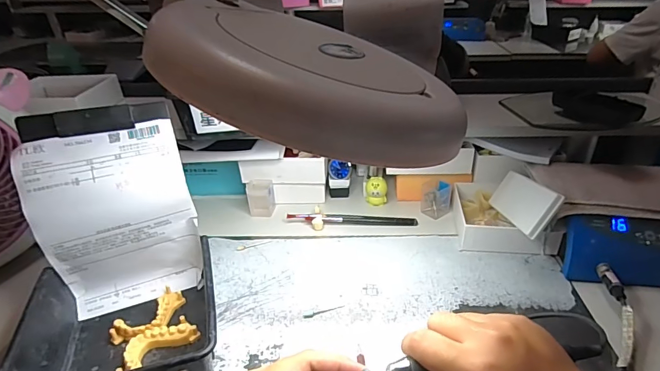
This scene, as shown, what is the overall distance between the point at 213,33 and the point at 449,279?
1.240ft

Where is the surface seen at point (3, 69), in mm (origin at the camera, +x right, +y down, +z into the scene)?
(-402, -142, 540)

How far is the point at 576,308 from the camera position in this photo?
427mm

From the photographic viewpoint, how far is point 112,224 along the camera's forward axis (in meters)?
0.442

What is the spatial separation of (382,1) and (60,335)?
0.581m

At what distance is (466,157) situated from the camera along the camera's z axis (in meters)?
0.600

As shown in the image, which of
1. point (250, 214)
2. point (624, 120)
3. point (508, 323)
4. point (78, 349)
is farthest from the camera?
point (250, 214)

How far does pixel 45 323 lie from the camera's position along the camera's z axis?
401 millimetres

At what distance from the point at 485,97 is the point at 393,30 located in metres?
0.183

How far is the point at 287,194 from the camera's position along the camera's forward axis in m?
0.650

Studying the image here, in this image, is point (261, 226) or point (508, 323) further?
point (261, 226)

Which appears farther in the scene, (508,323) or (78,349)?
(78,349)

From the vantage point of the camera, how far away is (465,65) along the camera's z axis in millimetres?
1494

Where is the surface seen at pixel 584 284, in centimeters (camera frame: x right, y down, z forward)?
(30.8, 11.9, 45.5)

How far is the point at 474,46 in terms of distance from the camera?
5.699 feet

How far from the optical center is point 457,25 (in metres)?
1.915

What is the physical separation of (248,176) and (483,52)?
1.426 metres

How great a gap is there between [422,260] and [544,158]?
0.231 meters

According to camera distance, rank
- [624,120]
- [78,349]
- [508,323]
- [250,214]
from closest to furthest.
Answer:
[508,323] → [78,349] → [624,120] → [250,214]

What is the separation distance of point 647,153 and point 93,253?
2.701ft

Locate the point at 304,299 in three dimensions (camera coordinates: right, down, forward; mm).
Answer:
(-28, 135, 469)

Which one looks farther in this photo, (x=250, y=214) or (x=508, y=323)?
(x=250, y=214)

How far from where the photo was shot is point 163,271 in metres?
0.492
